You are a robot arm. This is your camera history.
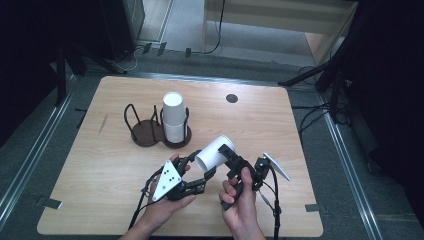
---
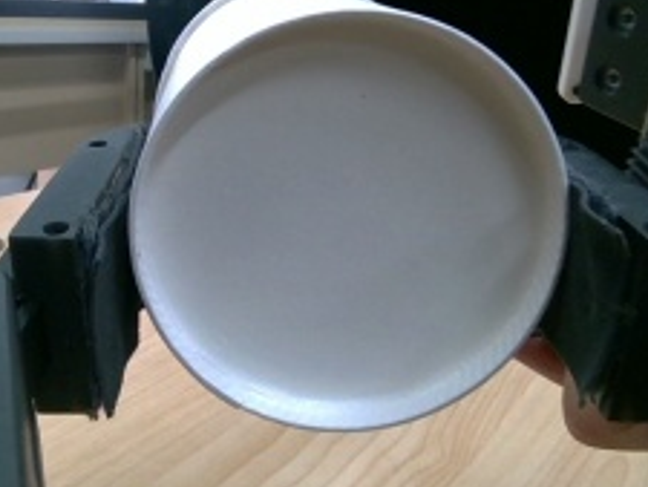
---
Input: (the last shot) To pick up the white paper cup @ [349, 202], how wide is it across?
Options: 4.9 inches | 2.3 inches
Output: 2.3 inches
